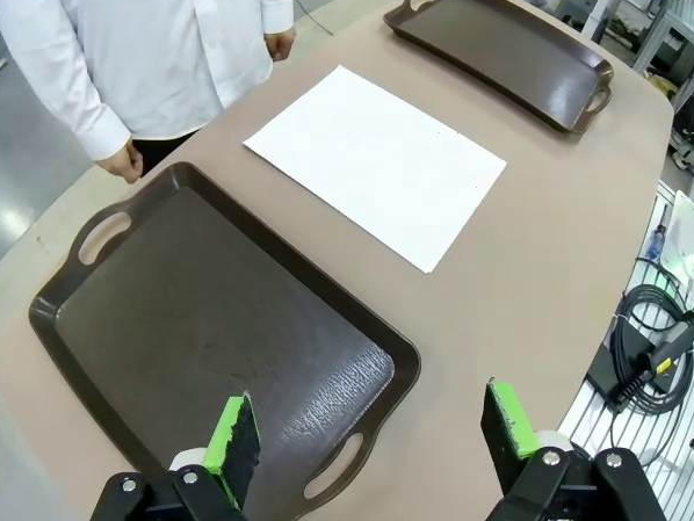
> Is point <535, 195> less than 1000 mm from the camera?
yes
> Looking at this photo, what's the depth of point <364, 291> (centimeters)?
approximately 46.7 cm
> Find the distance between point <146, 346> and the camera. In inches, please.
approximately 16.6 in
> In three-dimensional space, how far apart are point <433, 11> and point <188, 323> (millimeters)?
approximately 695 mm
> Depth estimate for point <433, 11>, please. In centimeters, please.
approximately 69.6 cm
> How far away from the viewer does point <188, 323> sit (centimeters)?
approximately 43.6 cm
